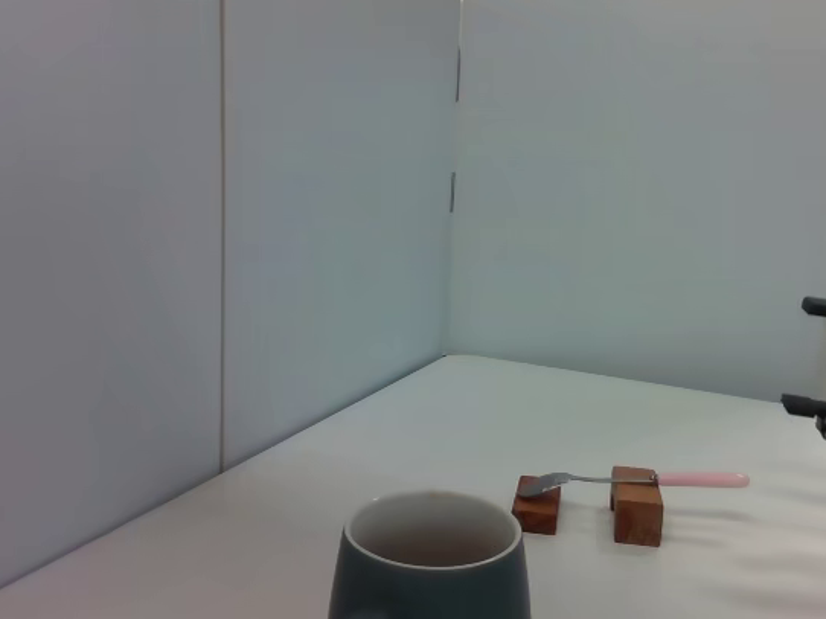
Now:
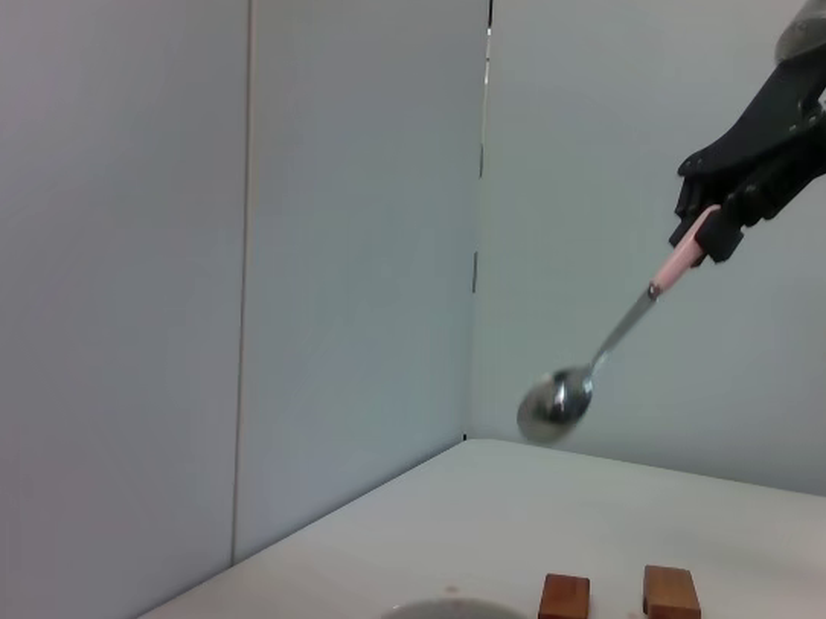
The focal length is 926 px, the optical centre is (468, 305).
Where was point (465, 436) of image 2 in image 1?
[445, 352]
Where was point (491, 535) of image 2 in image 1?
[468, 442]
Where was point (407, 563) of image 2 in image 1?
[389, 468]
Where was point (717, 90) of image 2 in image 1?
[689, 6]
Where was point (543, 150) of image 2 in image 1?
[517, 68]
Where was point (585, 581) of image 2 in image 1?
[557, 481]
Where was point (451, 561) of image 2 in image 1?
[430, 466]
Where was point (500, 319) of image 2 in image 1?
[476, 238]
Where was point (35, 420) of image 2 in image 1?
[28, 334]
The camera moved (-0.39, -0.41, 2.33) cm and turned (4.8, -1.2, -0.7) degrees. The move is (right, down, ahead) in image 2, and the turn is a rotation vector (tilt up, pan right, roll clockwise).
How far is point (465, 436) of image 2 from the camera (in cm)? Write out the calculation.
Match in image 1: (445, 352)
Lens distortion: small
With the camera's turn undone = (445, 352) rotated by (-4.8, 1.2, 0.7) degrees = (463, 430)
Parallax in y = 430 − 436 = -6 px, too small to triangulate
Depth ≈ 104.4 cm
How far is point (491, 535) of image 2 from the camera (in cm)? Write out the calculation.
Match in image 1: (468, 442)
Lens distortion: small
With the camera's turn undone = (468, 442) rotated by (-4.8, 1.2, 0.7) degrees = (485, 523)
Parallax in y = 523 − 535 = -12 px
Pixels from centre = 523 − 305 = 218 px
Depth = (focal length × move down − pixels from centre × move ahead) ÷ parallax = (926 × (-0.41) − 218 × 2.33) ÷ (-12) = (-379.66 − 507.94) ÷ (-12) = -887.6 ÷ (-12) = 74.0 cm
